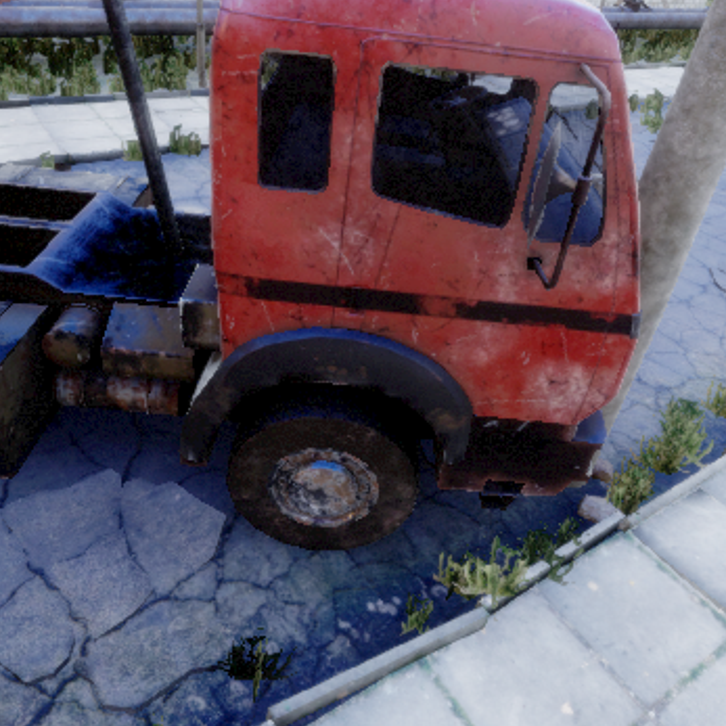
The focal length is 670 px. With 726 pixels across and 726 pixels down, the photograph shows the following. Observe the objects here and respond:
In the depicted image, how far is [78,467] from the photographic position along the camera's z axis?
17.6ft

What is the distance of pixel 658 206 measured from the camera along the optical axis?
14.3ft

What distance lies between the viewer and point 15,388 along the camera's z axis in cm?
424

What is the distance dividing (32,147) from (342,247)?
365 inches

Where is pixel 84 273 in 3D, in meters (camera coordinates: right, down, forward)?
(-1.94, -0.65, 4.67)

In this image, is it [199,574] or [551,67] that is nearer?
[551,67]

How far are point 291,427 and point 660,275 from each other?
2.73 metres

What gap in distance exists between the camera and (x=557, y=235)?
3.57 m

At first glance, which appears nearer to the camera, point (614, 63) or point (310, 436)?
point (614, 63)

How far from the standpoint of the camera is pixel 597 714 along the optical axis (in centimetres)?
423

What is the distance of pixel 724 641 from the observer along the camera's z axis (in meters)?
4.70

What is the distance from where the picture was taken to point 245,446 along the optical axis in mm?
4315

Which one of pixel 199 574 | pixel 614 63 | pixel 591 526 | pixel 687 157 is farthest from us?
pixel 591 526

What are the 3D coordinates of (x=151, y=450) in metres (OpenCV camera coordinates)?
(-1.72, 0.68, 5.58)

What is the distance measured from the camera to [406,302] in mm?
3532

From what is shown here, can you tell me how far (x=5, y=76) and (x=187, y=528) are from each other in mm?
11447

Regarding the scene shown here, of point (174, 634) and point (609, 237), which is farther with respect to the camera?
point (174, 634)

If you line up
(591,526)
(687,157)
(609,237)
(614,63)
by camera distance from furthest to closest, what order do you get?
(591,526) → (687,157) → (609,237) → (614,63)

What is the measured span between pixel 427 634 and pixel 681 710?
1.60 meters

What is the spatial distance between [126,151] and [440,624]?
873cm

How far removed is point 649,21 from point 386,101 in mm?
22344

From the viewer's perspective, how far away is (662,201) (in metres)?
4.34

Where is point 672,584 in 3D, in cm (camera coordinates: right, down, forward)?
(226, 158, 502)
